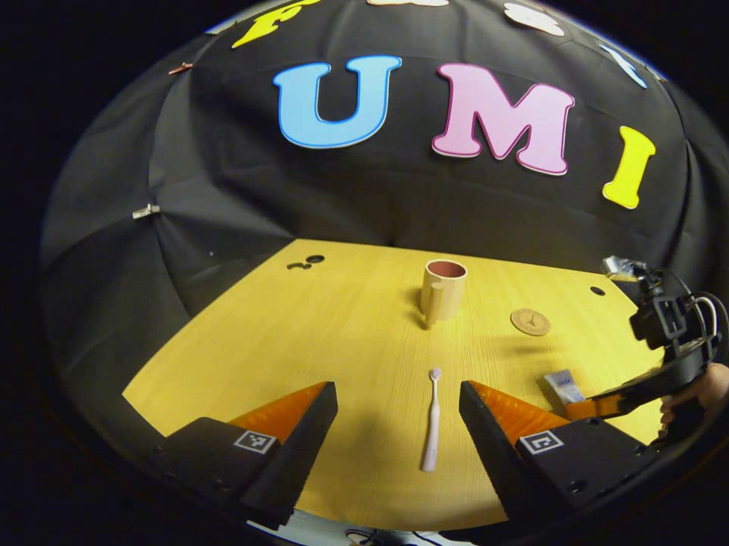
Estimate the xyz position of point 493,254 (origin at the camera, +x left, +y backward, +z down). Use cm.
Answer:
(-37.5, -64.1, -6.5)

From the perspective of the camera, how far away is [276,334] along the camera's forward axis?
1.320 feet

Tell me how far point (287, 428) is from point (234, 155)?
0.765 metres

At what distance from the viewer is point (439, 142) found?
46.9 cm

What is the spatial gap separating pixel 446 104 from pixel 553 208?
41.7 centimetres

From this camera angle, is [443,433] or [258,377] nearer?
[443,433]

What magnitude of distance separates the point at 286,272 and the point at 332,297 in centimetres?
18.3

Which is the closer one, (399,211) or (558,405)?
(558,405)

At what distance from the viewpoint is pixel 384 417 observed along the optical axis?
252 millimetres

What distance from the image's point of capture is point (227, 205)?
64.5cm

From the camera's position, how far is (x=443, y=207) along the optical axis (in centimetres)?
58.8

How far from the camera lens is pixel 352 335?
400 millimetres

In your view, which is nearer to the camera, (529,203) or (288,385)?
(288,385)

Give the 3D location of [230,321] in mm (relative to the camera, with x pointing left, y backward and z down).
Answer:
(273, -428, 107)

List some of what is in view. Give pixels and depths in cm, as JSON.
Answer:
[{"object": "white toothbrush", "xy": [433, 419], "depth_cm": 23.9}, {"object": "toothpaste tube", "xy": [563, 386], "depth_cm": 22.7}, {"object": "round coaster", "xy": [530, 321], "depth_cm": 39.9}, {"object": "beige cup", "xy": [442, 291], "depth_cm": 37.3}]

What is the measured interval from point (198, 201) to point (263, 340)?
21.67 inches

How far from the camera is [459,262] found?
0.663 metres

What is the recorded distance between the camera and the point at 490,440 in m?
0.073
